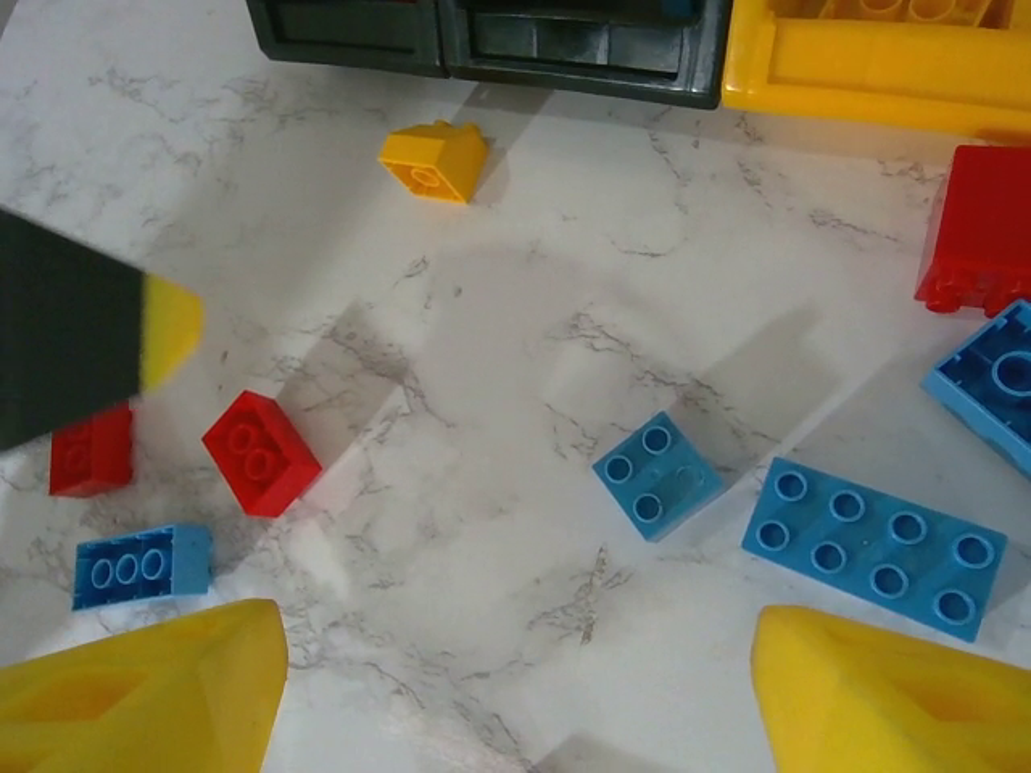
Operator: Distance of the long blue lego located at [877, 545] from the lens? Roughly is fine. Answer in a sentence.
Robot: I'd estimate 18 cm.
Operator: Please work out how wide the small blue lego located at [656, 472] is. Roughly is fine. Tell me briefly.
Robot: The small blue lego located at [656, 472]: about 3 cm.
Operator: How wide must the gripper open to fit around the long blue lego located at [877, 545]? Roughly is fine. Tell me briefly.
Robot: Best guess: 3 cm.
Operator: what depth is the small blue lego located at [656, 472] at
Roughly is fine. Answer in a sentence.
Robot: That's 21 cm.
